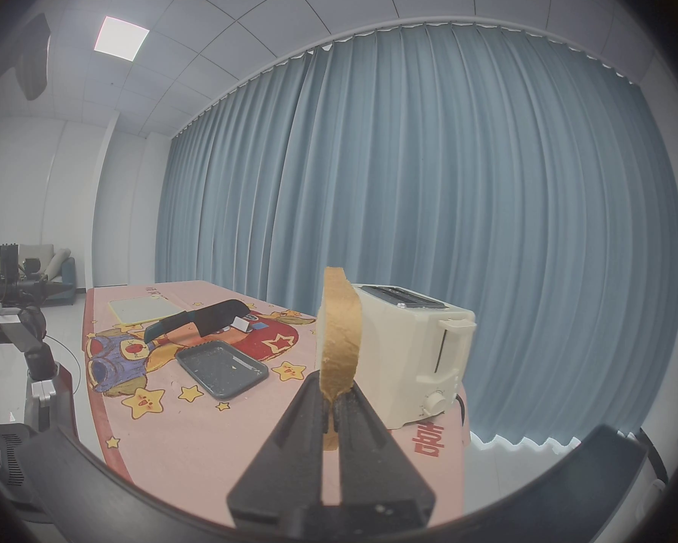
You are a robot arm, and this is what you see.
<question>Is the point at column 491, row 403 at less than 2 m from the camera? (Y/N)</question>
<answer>Y.</answer>
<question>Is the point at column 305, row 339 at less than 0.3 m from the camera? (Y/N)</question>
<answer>N.</answer>
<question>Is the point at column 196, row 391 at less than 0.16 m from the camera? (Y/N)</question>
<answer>N.</answer>
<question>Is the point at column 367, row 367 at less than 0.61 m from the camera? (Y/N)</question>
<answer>Y.</answer>
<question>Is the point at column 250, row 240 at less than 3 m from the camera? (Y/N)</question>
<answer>Y.</answer>
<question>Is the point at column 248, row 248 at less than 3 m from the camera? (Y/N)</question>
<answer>Y.</answer>
